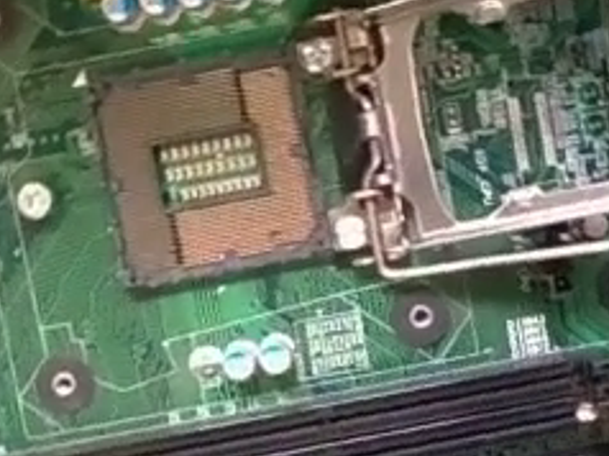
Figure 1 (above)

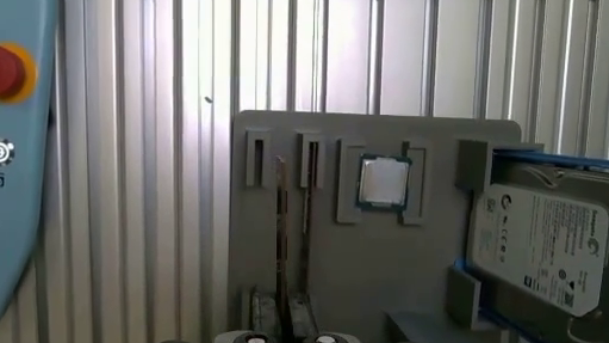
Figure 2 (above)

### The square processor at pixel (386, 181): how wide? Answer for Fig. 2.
3.3 centimeters

